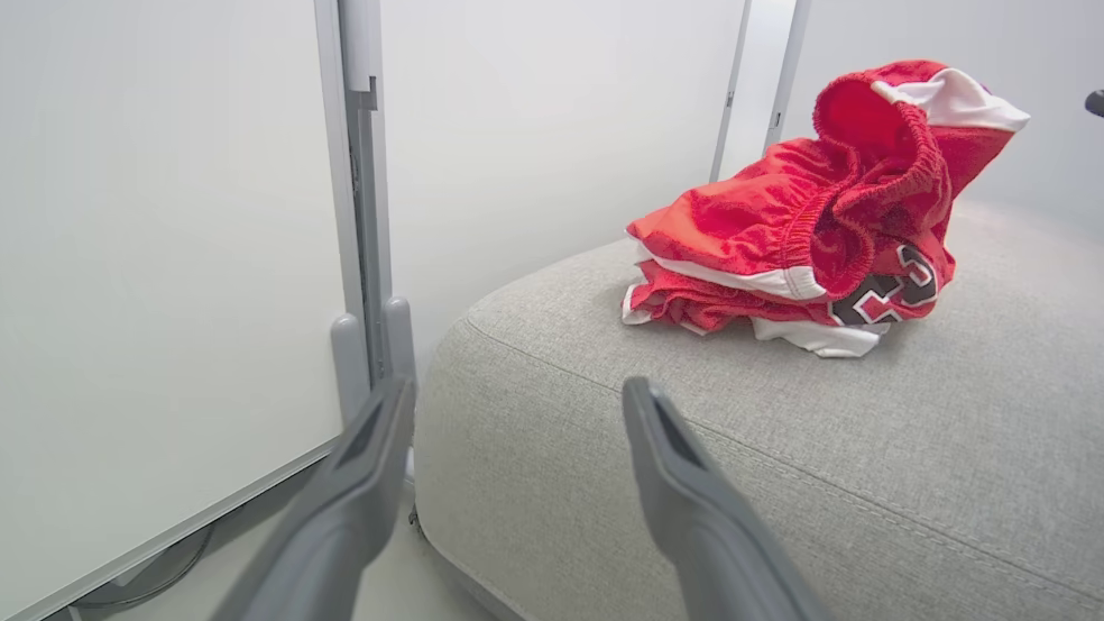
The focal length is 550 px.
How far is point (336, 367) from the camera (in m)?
0.681
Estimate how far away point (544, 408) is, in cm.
38.3
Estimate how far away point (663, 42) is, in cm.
103.7
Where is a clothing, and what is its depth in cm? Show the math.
Pixel: (790, 207)
Endpoints: (773, 144), (898, 321)
Apparent size = √((898 - 773)² + (321 - 144)²) = 217 px
True size ≈ 14.1 cm
Distance from the camera = focal length × true size / apparent size = 550 × 14.1 / 217 = 35.7 cm
